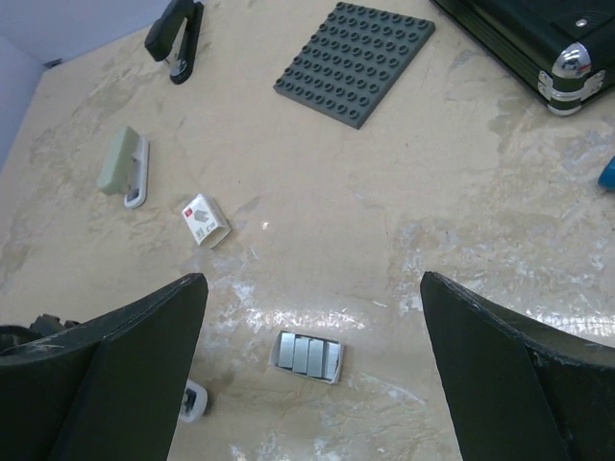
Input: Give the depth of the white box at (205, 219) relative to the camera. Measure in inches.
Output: Estimated at 15.2 in.
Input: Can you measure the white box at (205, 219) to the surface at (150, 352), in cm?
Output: Best guess: 29.6 cm.
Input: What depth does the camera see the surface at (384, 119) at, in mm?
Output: Around 354 mm.
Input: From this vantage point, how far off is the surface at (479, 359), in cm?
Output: Looks like 9.8 cm.
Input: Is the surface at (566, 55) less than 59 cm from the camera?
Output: yes
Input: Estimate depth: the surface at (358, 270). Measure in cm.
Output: About 31.3 cm.
